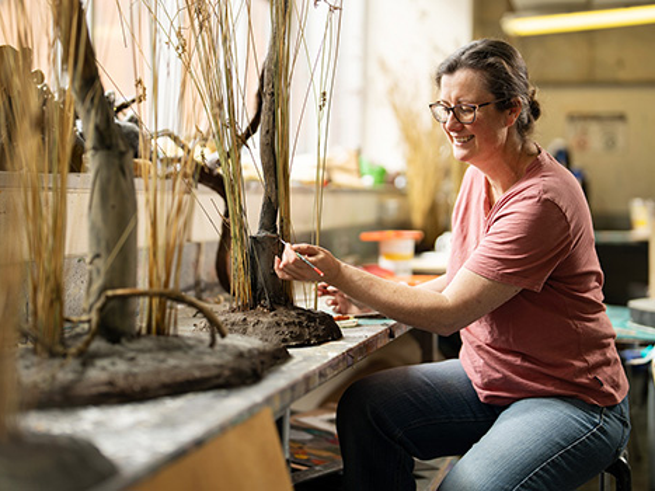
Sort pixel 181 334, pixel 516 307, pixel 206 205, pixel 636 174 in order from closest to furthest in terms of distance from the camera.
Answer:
pixel 181 334
pixel 516 307
pixel 206 205
pixel 636 174

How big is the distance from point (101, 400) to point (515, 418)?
93 cm

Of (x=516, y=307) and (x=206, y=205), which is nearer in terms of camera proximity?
(x=516, y=307)

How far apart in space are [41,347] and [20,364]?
50 millimetres

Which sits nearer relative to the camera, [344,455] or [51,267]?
[51,267]

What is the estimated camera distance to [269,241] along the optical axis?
5.36 ft

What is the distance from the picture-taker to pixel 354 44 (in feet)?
18.1

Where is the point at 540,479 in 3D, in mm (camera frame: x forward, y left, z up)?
(1528, -415, -456)

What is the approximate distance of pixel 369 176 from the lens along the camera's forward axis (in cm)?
478

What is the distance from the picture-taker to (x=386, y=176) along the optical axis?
197 inches

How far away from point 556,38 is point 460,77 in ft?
20.2

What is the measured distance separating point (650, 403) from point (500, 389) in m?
0.90

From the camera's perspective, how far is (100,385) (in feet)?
3.35

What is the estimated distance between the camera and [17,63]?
1110 mm

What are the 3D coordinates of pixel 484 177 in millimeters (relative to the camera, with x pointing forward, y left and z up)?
(1923, -387, 168)

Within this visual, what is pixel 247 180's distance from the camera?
280cm

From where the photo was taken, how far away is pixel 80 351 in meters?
1.11

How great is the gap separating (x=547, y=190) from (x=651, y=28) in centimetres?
647

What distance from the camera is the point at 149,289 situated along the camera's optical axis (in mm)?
1179

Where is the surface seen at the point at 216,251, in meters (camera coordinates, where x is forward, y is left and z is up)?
(2.32, 0.34, -0.02)

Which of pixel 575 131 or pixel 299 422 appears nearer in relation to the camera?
pixel 299 422

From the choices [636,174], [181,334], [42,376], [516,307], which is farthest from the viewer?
[636,174]

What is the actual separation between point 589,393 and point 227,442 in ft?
3.18
